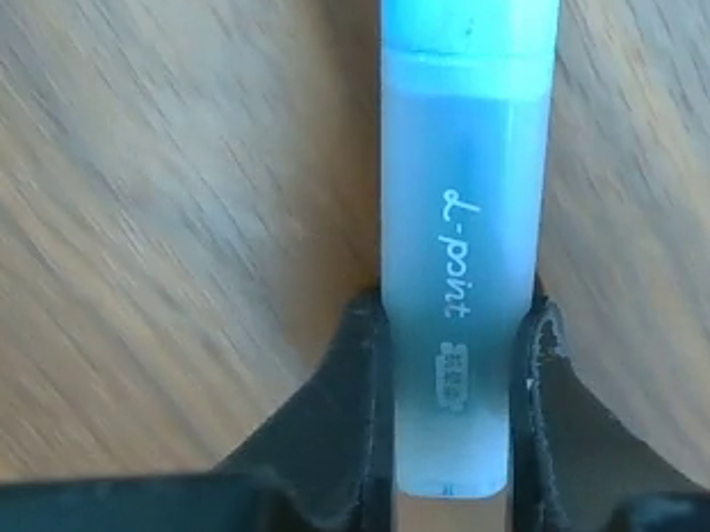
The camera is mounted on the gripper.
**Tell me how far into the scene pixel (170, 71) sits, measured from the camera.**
Pixel (170, 71) sits about 13cm away.

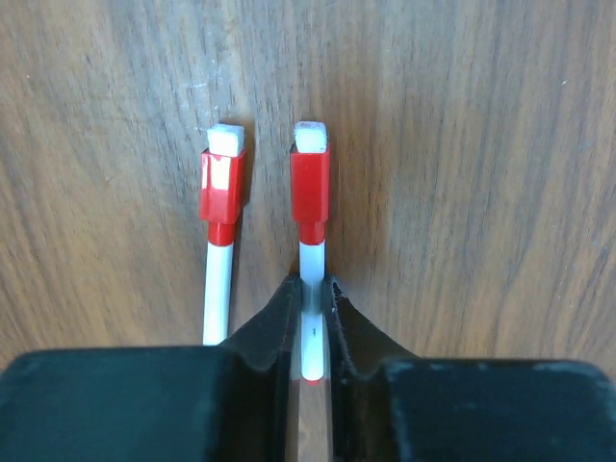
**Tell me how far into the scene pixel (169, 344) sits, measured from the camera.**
Pixel (169, 344) sits about 17cm away.

